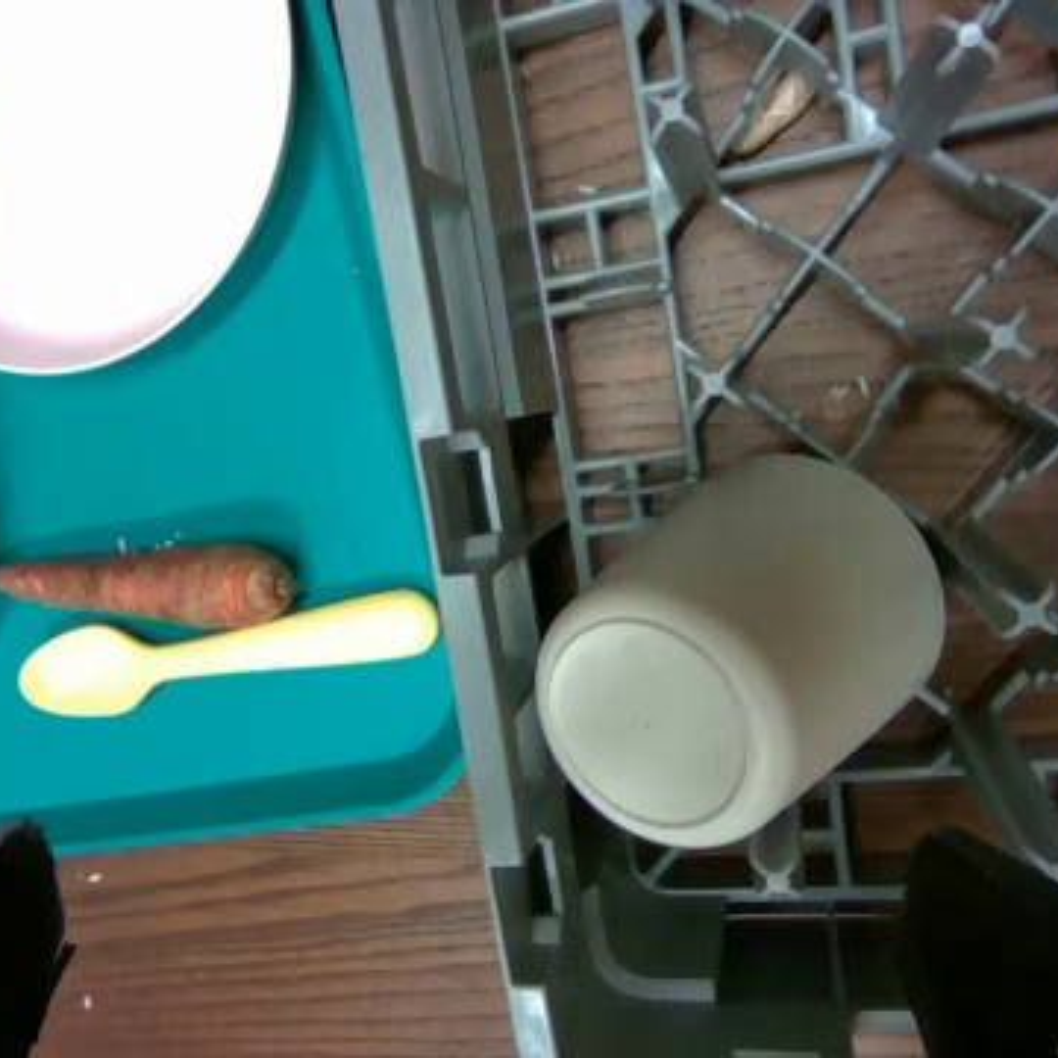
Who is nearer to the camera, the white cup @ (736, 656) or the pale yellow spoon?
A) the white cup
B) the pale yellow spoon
A)

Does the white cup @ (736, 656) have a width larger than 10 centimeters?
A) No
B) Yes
A)

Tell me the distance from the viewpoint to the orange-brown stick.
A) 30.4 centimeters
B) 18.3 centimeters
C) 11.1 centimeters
A)

